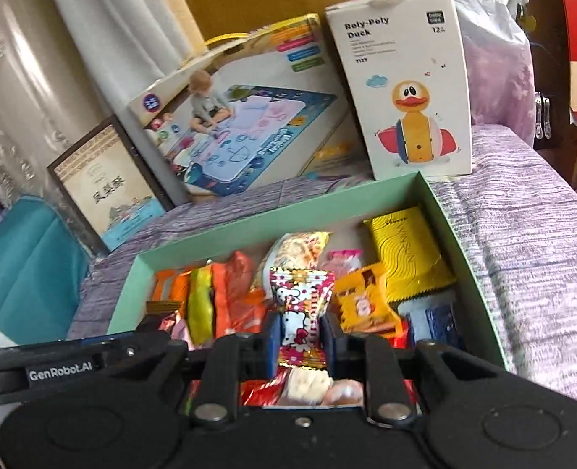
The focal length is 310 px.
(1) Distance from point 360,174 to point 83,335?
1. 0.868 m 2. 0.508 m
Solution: 2
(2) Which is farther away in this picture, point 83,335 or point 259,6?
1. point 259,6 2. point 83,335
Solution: 2
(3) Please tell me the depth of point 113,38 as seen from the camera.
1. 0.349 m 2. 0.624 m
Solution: 1
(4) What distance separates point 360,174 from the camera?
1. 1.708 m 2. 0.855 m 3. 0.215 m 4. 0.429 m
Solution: 4
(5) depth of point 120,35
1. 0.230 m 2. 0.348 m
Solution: 2
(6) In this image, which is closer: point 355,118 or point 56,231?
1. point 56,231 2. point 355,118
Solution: 2
